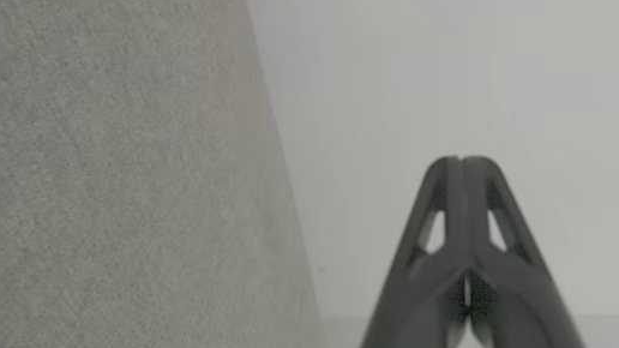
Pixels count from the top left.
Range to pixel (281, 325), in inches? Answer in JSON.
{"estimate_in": 17.9}
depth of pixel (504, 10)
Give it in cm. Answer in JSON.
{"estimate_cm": 50.5}
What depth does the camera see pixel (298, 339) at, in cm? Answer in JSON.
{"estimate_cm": 50.2}
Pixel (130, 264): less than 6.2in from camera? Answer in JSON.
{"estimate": false}
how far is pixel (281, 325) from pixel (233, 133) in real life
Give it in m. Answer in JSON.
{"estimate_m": 0.158}
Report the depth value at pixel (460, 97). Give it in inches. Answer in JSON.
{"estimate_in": 22.6}
